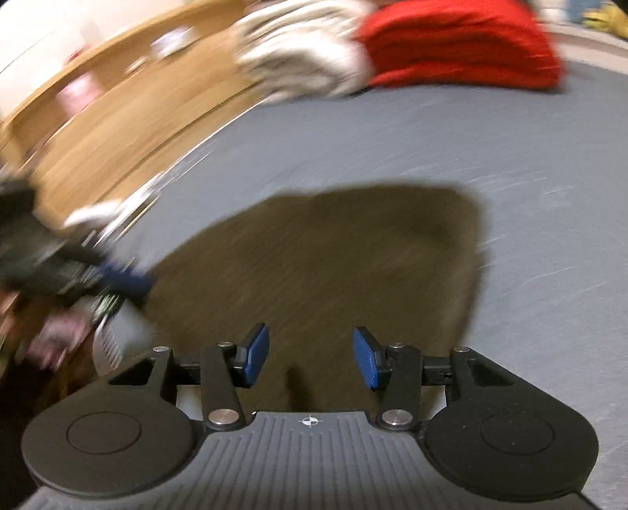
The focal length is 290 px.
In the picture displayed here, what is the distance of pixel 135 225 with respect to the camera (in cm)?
86.3

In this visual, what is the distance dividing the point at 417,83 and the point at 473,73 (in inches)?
7.70

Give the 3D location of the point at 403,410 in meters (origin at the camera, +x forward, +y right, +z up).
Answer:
(0.062, 0.020, -0.033)

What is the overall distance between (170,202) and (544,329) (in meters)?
0.95

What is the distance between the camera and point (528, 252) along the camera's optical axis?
0.960 ft

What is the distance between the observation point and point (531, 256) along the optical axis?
0.945ft

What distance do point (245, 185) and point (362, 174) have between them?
29.6cm

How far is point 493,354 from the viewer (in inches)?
9.36

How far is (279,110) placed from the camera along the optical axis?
3.517ft

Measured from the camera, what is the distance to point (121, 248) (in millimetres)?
787

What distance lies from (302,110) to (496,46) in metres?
0.69

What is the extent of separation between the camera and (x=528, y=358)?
220 mm

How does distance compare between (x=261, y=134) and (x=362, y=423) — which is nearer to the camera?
(x=362, y=423)

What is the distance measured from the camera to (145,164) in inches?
40.31

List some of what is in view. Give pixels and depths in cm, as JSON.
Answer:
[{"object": "wooden floor", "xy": [118, 118], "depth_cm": 87.9}, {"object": "folded cream garment", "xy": [302, 63], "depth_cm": 86.3}, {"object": "folded red garment", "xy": [459, 43], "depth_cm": 53.6}]

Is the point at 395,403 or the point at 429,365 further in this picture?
the point at 429,365

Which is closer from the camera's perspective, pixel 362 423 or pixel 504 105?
pixel 362 423

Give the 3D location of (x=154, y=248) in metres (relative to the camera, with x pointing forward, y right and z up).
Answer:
(0.664, -0.399, 0.052)
